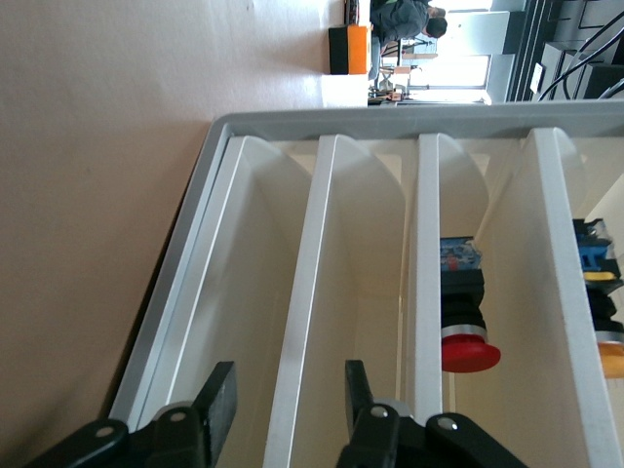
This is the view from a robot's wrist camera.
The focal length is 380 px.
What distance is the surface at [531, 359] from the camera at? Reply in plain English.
7.8 in.
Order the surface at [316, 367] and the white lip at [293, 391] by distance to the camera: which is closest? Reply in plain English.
The white lip at [293, 391], by the look of it.
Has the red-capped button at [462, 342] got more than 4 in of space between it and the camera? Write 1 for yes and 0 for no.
1
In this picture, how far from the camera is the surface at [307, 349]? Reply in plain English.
About 7.7 in from the camera.
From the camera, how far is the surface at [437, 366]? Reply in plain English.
Looks like 7.0 in.
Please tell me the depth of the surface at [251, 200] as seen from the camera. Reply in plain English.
The depth is 11.3 in.
